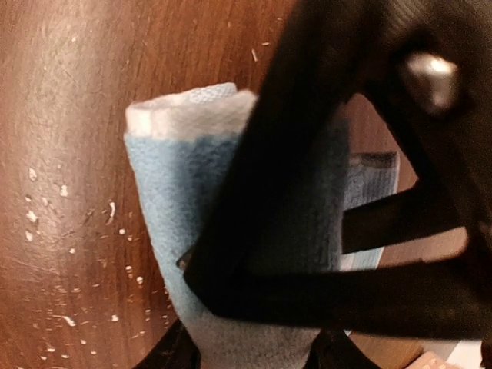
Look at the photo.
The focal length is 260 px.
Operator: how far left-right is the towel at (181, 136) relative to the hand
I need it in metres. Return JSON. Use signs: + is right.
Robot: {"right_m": -0.016}
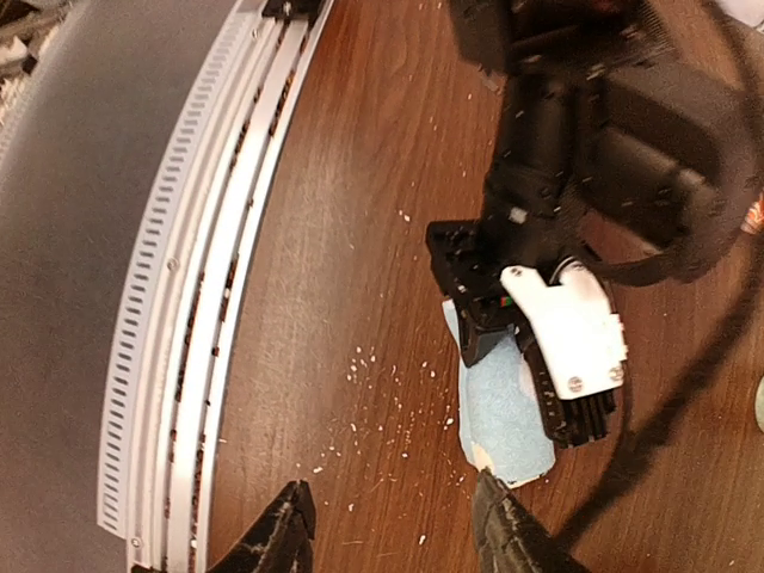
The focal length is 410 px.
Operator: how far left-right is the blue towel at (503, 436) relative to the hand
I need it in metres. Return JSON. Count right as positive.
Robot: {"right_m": 0.074}
